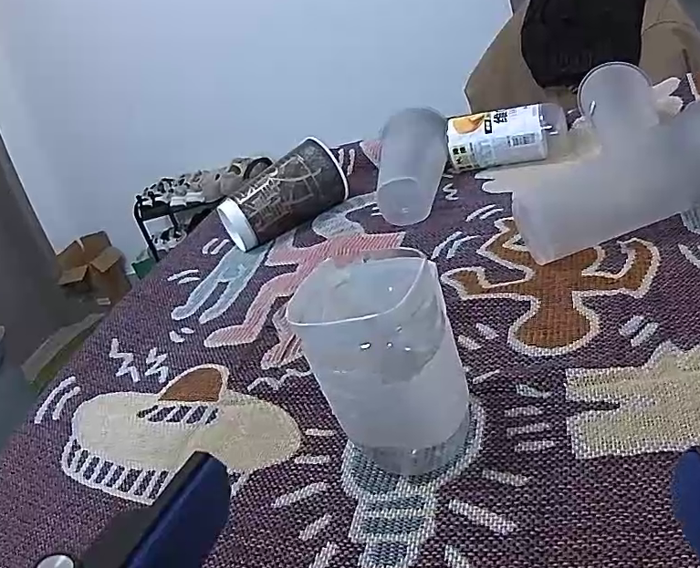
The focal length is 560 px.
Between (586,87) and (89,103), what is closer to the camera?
(586,87)

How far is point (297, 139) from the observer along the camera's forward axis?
6.996ft

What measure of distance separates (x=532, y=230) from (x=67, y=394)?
1.391ft

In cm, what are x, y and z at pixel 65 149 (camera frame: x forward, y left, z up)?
(246.8, 143.3, 65.3)

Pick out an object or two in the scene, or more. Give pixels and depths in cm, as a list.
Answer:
- upright cup (382, 357): 23.7 cm
- fallen cups (632, 191): 37.2 cm
- woven patterned tablecloth (540, 561): 21.0 cm

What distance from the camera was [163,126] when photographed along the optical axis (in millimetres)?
2257

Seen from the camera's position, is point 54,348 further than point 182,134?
Yes

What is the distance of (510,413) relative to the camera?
0.293m

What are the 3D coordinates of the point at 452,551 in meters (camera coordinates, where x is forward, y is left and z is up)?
(0.232, -0.043, -0.122)

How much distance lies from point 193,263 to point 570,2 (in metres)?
0.907

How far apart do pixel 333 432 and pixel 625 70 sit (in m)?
0.480

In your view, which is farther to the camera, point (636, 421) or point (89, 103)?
point (89, 103)

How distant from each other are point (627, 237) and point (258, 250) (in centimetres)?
39.3

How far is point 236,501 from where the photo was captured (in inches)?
12.07

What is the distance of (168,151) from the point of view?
2.320m

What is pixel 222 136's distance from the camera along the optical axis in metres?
2.213

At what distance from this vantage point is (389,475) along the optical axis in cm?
28.8

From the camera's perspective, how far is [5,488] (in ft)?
1.268
